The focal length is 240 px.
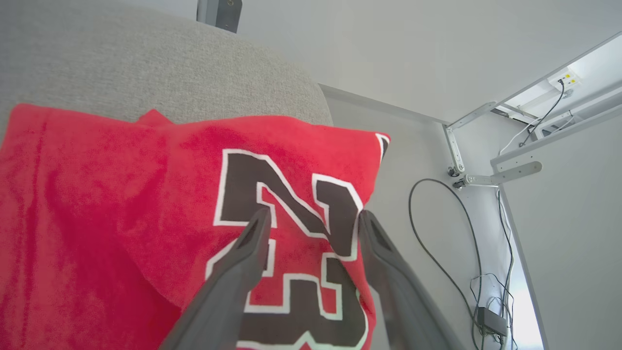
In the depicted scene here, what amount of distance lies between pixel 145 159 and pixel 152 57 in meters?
0.134

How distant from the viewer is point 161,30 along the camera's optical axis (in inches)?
9.88

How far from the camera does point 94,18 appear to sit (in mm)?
218

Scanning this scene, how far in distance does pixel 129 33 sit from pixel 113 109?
0.315ft

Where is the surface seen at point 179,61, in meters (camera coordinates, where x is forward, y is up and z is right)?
(0.246, 0.116, -0.136)

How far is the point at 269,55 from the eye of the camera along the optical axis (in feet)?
1.100

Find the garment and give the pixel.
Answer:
[122,194]

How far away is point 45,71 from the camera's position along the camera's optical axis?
177 mm

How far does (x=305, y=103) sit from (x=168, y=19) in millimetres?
183

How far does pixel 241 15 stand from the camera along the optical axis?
0.536 m

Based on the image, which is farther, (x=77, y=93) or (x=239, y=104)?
(x=239, y=104)

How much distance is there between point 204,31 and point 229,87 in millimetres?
84

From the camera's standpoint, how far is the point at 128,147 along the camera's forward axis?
16.1cm

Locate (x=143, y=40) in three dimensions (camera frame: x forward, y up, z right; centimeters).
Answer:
(23.4, 13.3, -16.7)

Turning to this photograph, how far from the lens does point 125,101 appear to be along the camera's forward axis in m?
0.199

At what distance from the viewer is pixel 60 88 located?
7.02 inches
